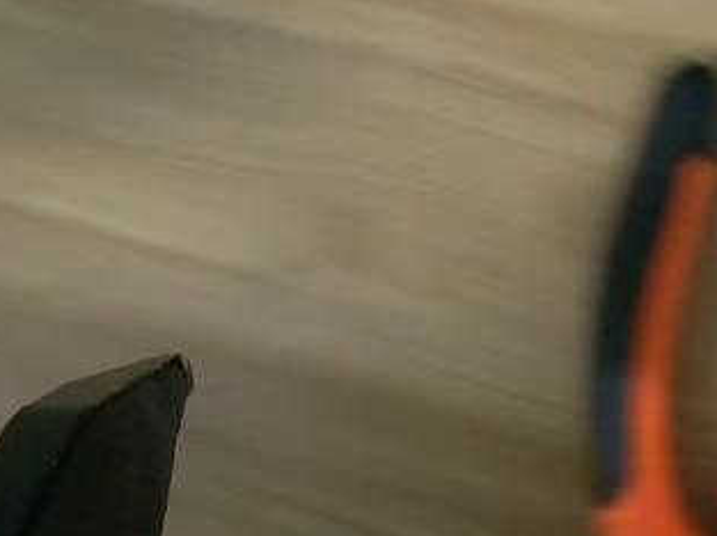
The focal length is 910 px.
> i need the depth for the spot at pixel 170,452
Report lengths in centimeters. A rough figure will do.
10 cm
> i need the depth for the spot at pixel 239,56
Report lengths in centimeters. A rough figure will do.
20 cm
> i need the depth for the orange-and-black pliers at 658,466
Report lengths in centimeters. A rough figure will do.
15 cm
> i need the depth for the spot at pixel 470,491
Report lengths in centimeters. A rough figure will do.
18 cm
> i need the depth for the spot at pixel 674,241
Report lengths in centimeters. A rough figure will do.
16 cm
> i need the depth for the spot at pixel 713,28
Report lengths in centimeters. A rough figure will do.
18 cm
